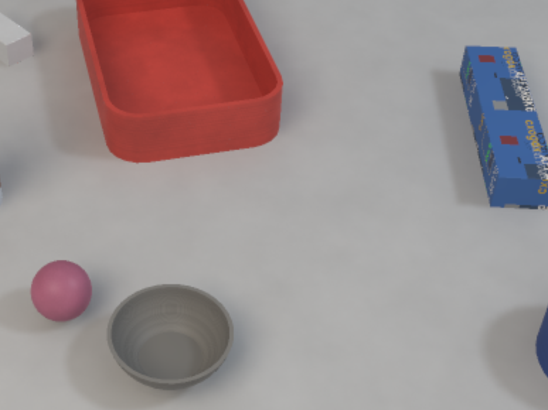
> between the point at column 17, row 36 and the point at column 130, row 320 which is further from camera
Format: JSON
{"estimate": "point at column 17, row 36"}
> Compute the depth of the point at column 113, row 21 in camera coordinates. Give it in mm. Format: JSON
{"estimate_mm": 1022}
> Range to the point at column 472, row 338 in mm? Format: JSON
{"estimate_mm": 748}
